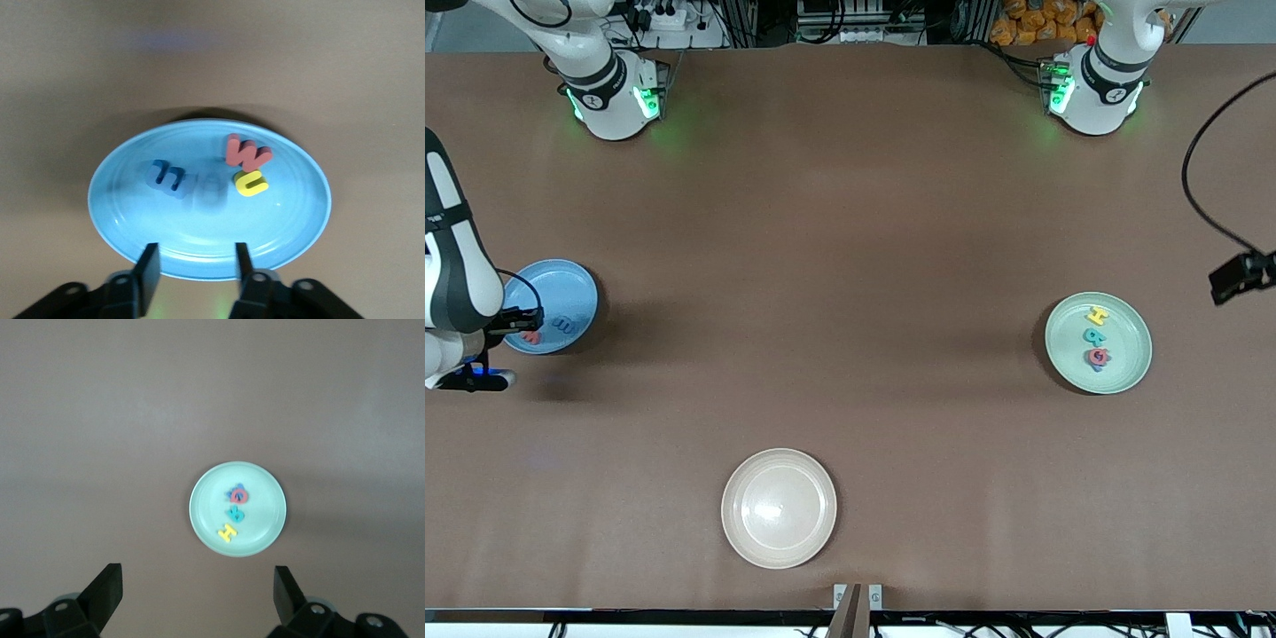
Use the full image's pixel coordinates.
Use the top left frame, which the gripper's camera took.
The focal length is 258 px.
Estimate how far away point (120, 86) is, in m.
0.168
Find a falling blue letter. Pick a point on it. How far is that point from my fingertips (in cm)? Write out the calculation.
Where the fingertips would meet: pixel (197, 254), depth ≈ 16.4 cm
Falling blue letter: pixel (206, 192), depth ≈ 22.4 cm
Forward = object depth - fingertip depth = 22.4 - 16.4 = 6.0 cm
Right of the fingertips ≈ 0.4 cm
Down from the fingertips ≈ -3.1 cm
Distance = sqrt(forward^2 + right^2 + down^2) = sqrt(6.0^2 + 0.4^2 + (-3.1)^2) = 6.8 cm
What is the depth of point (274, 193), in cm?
22.4
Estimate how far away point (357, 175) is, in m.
0.214
